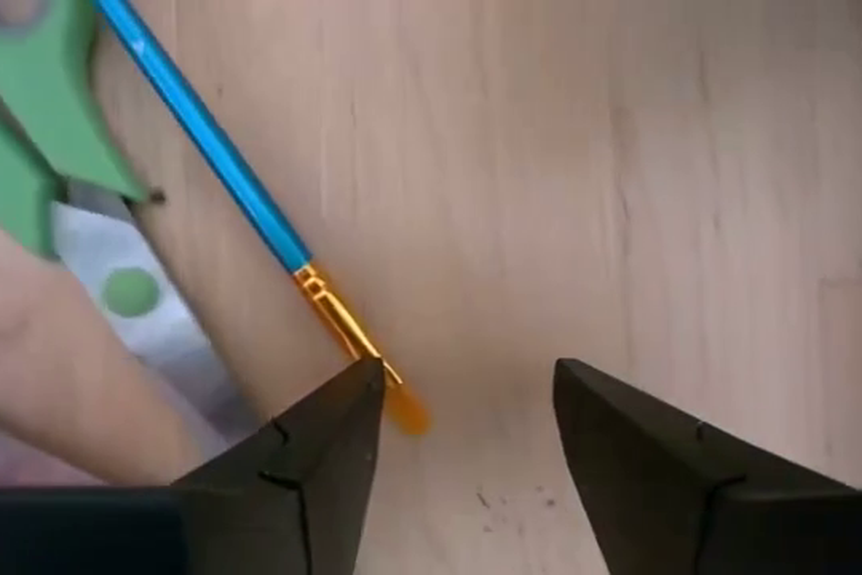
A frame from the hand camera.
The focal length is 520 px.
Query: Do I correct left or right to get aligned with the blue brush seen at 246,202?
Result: My answer: left.
